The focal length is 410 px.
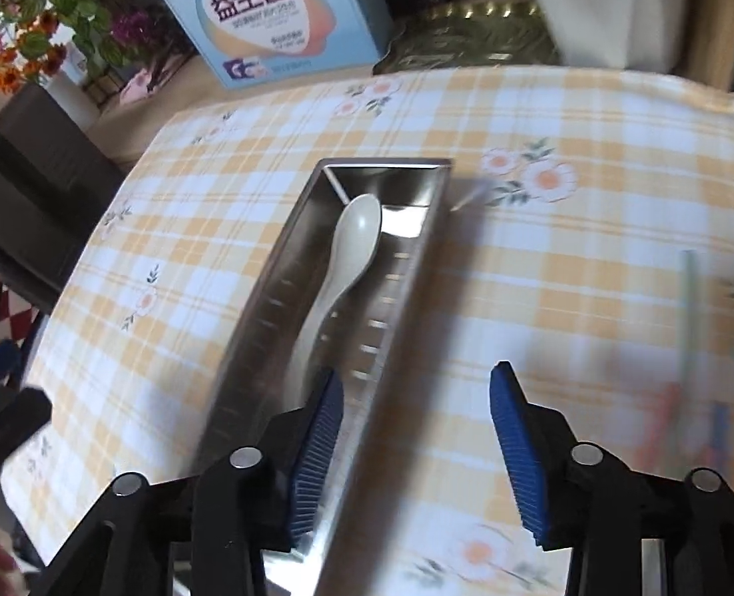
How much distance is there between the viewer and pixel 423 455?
0.656ft

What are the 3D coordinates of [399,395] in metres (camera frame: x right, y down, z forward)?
(0.017, 0.053, 0.219)

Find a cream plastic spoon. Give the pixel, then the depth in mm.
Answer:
[347, 252], 261 mm

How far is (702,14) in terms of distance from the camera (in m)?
0.182

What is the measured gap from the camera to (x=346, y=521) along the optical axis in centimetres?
18.8

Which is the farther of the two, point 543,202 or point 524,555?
point 543,202

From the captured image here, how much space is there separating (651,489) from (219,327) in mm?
281

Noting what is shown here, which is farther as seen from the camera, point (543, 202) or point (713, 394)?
point (543, 202)

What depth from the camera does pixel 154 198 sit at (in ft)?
1.391

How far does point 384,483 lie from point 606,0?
35.8cm

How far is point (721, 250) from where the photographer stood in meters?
0.180

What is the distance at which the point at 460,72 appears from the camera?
0.334 meters

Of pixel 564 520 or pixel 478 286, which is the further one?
pixel 478 286

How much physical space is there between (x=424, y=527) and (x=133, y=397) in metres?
0.248

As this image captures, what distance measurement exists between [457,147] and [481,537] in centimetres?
26.0

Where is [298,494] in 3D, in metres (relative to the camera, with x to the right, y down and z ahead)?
(-0.015, 0.040, 0.077)

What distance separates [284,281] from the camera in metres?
0.254

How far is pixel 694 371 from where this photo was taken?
162 mm
